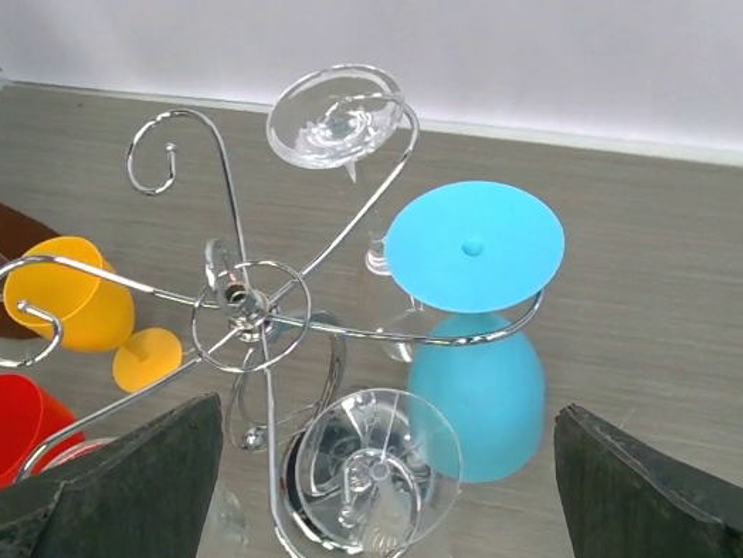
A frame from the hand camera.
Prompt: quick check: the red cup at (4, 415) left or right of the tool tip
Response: left

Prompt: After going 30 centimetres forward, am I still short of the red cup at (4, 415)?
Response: nope

